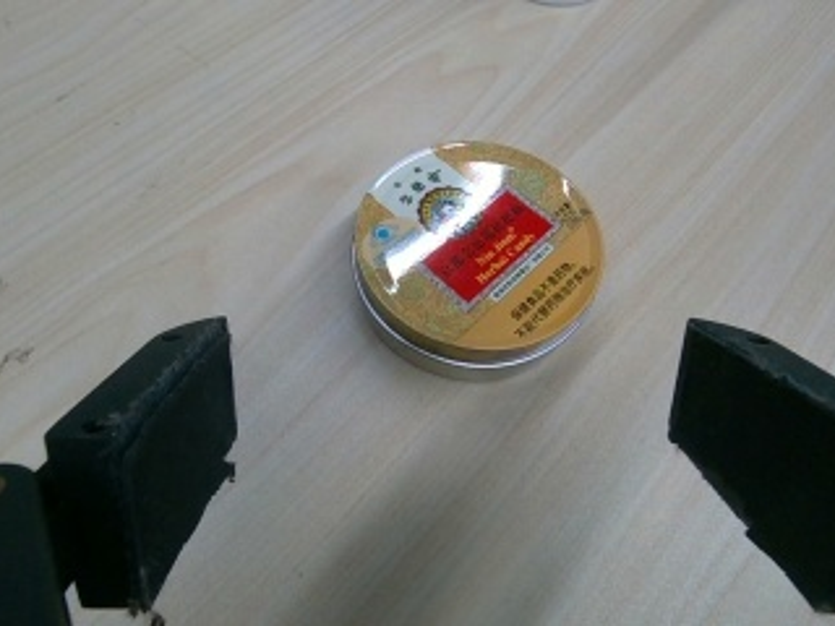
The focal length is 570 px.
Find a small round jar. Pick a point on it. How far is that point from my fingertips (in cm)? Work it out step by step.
Where the fingertips would meet: at (455, 345), depth ≈ 11.2 cm
Small round jar: at (478, 246), depth ≈ 15.6 cm
Forward = object depth − fingertip depth = 15.6 − 11.2 = 4.4 cm
Right of the fingertips ≈ 1.1 cm
Down from the fingertips ≈ -2.5 cm
Distance = √(forward² + right² + down²) = √(4.4² + 1.1² + (-2.5)²) = 5.2 cm
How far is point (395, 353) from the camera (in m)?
0.166
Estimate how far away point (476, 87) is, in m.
0.217
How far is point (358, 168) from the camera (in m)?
0.198
